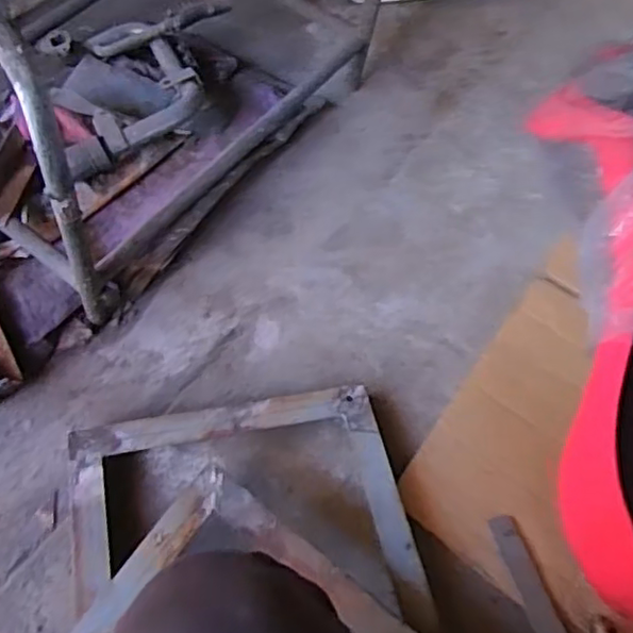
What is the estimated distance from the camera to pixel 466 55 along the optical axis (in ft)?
4.157

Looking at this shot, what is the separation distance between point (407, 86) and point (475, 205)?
0.936 feet

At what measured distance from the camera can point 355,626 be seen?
0.660 m

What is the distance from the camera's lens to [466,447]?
0.866 meters

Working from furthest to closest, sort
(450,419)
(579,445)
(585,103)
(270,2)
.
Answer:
(270,2), (585,103), (450,419), (579,445)

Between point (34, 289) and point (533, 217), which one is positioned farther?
point (533, 217)

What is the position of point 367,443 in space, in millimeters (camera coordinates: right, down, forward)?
(56, 145, 804)

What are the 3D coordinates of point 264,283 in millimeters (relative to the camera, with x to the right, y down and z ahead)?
(-79, -50, 950)

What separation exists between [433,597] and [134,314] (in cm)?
50.6

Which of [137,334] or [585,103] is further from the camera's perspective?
[585,103]

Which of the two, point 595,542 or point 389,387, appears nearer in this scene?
point 595,542

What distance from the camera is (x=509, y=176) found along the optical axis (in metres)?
1.110

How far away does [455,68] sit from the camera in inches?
48.82

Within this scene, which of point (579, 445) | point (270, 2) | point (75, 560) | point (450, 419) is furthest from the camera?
point (270, 2)

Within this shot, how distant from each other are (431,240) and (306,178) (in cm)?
21.9

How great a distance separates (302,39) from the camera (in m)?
1.310

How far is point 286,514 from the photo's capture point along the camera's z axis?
0.805 metres

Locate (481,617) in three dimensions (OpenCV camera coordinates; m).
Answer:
(0.172, 0.319, 0.768)

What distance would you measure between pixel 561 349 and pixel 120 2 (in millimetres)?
1017

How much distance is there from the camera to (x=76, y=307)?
0.874 m

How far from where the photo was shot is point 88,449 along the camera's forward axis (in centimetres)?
75.8

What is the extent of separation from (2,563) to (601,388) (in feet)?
2.333

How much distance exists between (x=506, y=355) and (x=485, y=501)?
0.204m
